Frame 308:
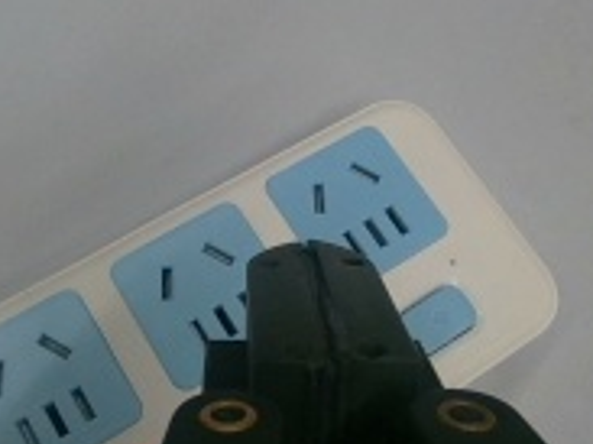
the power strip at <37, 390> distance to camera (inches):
5.7
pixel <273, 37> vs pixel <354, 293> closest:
pixel <354, 293>
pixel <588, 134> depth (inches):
8.9
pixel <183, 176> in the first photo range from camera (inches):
8.0
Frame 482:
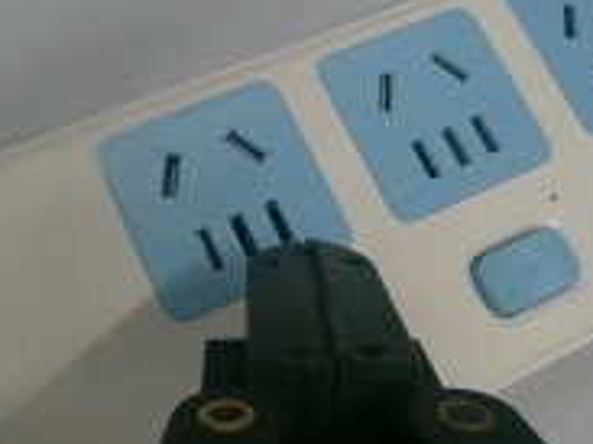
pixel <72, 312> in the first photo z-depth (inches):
6.0
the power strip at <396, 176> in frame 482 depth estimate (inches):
4.9
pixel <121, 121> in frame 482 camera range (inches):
4.7
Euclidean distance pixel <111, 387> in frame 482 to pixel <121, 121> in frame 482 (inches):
1.8
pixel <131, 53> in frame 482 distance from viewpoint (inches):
6.2
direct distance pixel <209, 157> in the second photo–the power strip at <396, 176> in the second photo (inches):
1.3
